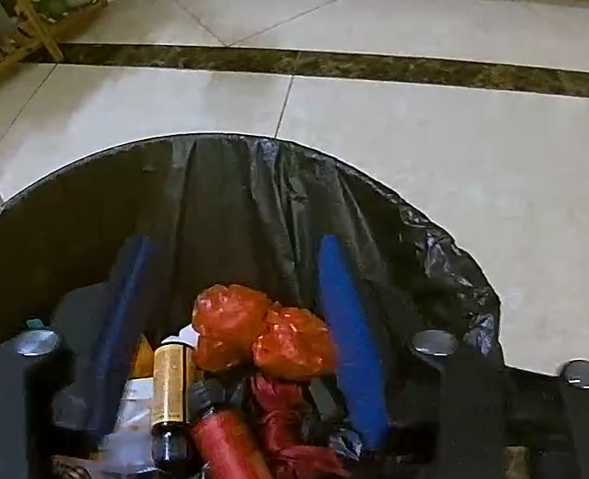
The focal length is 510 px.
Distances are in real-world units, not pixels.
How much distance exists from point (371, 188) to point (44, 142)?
1041 mm

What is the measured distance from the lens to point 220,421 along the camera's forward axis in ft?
0.74

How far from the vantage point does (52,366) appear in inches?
2.98

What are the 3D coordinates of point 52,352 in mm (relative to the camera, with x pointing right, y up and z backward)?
(-38, -20, -76)

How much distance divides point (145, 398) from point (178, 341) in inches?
1.48

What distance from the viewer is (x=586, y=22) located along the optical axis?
119.5 centimetres

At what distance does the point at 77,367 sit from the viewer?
0.08 meters

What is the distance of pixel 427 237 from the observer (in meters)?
0.23

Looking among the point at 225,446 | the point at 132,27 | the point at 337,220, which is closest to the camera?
the point at 225,446

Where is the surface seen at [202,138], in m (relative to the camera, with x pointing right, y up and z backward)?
(-0.051, 0.056, -0.281)

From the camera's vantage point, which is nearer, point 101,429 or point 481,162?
point 101,429

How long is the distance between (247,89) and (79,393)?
1.12 m

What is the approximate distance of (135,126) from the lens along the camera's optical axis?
3.570 feet

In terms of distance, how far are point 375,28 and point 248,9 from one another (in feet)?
1.19

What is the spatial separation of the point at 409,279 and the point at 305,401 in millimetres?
77

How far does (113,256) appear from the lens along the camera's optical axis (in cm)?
30.3

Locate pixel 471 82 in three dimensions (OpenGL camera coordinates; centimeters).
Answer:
(41.3, 34.0, -109.4)

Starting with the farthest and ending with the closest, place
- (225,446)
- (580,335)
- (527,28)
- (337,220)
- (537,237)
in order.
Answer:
(527,28) → (537,237) → (580,335) → (337,220) → (225,446)

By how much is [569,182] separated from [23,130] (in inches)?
48.18

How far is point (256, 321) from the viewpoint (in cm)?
24.8

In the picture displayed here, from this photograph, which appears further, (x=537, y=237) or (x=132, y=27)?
(x=132, y=27)

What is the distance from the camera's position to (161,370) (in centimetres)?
26.5

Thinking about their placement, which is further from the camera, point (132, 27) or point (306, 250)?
point (132, 27)
